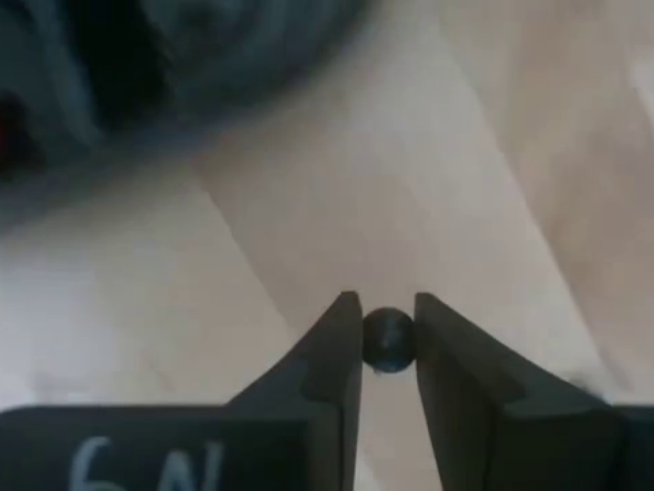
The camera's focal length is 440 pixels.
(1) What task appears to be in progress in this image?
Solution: A gripper appears to be picking up or carrying a small, round object.
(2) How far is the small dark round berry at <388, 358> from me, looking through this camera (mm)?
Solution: 97 millimeters
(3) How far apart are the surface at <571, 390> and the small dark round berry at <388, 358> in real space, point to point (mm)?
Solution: 43 millimeters
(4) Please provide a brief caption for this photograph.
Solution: Gripper holding a small dark ball
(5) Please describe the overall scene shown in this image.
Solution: Two dark gripper fingers extend from the bottom of the view and meet around a small, dark, round object. Beneath them is a pale, wood-like surface with diagonal seams. A blurred, dark grey object with a curved edge occupies the upper left corner, and light markings are visible on the left side of the gripper.
